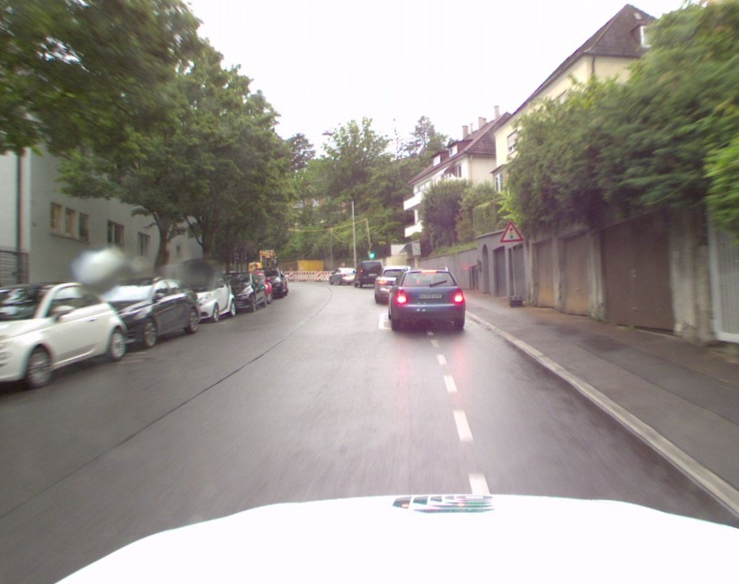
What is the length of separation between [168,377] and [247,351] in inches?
94.2

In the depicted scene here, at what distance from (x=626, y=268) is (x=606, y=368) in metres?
4.72

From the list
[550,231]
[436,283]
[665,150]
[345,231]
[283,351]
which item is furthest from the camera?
[345,231]

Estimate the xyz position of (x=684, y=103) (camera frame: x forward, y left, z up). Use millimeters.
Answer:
(8094, -4460, 2612)

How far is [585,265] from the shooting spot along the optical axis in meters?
15.0

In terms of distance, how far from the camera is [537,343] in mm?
10875

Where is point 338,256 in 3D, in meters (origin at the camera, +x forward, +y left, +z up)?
(73.36, 3.30, 4.22)

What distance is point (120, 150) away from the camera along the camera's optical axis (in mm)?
14214

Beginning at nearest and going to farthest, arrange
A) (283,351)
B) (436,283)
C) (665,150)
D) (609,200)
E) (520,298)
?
(665,150)
(609,200)
(283,351)
(436,283)
(520,298)

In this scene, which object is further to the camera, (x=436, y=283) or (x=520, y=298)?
(x=520, y=298)

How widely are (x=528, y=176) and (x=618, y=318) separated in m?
4.78

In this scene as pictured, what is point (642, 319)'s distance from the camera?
1121cm

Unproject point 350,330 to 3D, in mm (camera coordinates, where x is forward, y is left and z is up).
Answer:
(14490, 365, -860)

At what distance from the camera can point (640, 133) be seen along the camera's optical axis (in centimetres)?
863

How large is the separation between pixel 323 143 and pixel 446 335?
68.4m

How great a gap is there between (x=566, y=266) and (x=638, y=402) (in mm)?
11012

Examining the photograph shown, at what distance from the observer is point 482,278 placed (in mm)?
28279

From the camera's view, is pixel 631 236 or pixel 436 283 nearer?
pixel 631 236

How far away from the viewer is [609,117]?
9.53m

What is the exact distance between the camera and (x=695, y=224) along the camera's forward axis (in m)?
9.02

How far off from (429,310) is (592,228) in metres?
4.21

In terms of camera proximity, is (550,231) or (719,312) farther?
(550,231)

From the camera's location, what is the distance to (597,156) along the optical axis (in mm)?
9733
